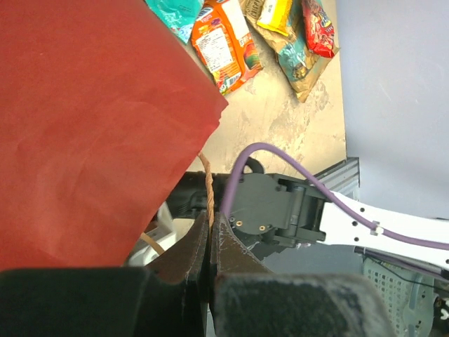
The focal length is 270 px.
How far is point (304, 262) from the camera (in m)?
0.74
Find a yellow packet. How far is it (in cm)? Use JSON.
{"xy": [275, 12], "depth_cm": 51.5}
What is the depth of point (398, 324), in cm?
85.5
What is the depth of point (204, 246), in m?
0.10
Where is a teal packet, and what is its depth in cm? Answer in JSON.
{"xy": [178, 14], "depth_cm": 39.5}
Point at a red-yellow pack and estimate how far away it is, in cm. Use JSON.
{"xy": [222, 40], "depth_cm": 46.9}
